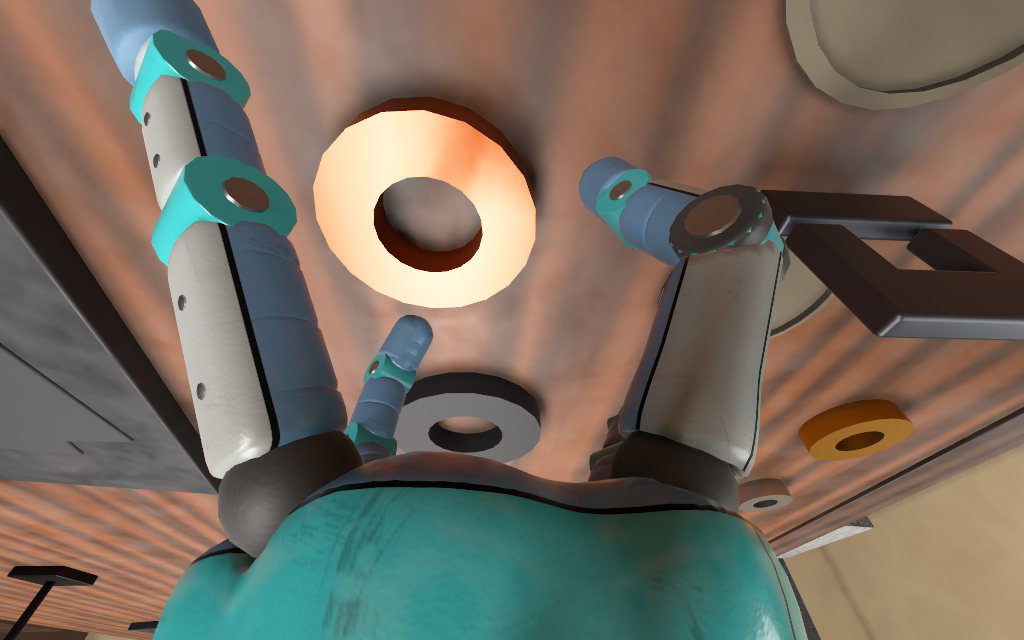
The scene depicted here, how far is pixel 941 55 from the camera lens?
0.135 metres

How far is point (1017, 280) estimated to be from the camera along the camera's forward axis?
0.118 metres

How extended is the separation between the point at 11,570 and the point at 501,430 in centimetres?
94.4

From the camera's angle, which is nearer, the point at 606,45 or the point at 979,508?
the point at 606,45

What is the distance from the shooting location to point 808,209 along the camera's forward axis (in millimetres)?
146

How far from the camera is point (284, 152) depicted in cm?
15.6

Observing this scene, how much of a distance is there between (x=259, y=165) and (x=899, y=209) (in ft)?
0.728

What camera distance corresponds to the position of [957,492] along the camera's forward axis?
2344 millimetres

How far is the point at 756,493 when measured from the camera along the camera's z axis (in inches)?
16.11

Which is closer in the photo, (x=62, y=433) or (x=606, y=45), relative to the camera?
(x=606, y=45)

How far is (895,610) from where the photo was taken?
2681 millimetres

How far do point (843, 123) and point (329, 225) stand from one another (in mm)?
222

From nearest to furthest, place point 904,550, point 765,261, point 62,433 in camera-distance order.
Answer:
point 765,261, point 62,433, point 904,550

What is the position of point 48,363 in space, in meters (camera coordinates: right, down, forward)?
(-0.282, 0.026, 0.222)

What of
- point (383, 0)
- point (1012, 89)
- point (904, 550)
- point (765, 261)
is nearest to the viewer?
point (765, 261)

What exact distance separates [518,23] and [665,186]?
9.7cm

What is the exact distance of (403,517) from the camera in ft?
0.098

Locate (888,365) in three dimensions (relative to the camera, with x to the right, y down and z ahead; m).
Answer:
(0.278, 0.034, 0.270)

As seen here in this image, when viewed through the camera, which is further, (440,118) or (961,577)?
(961,577)

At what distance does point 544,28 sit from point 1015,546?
3.724m

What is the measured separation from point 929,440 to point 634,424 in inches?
19.95

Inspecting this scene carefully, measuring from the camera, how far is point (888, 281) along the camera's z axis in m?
0.113

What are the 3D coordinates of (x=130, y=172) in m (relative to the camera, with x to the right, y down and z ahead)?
(-0.168, -0.065, 0.161)
